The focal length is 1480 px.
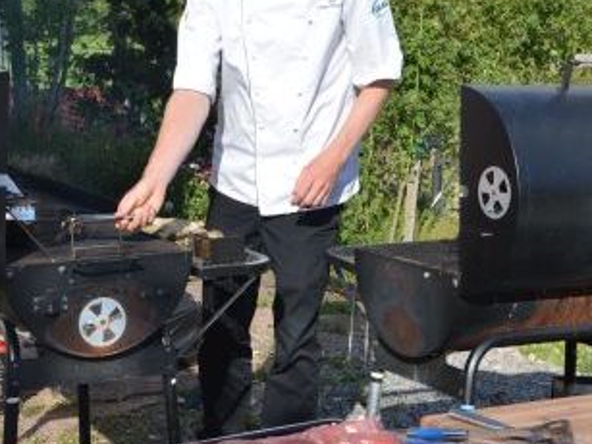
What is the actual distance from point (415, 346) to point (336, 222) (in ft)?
2.35

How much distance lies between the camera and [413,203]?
10.9 metres

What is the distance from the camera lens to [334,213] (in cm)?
416

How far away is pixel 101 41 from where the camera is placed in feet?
29.3

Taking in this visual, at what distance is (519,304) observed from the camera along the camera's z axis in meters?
3.49

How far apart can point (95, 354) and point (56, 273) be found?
0.25 m

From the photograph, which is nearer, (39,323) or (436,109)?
(39,323)

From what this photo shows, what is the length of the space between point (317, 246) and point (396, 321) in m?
0.56

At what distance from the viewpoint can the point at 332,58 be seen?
4.06 meters

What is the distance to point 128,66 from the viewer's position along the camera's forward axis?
9.14 m

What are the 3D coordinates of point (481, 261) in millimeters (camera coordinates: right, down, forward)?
(419, 89, 3351)

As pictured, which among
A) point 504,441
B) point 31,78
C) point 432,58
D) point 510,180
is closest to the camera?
point 504,441

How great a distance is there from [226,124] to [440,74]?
24.0 feet

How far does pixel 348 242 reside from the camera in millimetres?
11344

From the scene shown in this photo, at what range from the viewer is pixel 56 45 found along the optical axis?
8.63m

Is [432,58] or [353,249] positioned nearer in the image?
[353,249]

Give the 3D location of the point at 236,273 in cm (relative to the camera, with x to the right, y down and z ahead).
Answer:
(-16, 13, 390)

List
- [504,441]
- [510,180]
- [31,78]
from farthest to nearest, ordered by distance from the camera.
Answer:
[31,78]
[510,180]
[504,441]

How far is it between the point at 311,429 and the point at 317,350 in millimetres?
1428

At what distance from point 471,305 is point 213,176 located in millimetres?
1104

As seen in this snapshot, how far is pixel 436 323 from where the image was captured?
3.50 m

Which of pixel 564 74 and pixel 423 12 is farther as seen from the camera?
pixel 423 12

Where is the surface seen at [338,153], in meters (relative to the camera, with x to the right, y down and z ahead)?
(0.11, -0.18, 3.84)
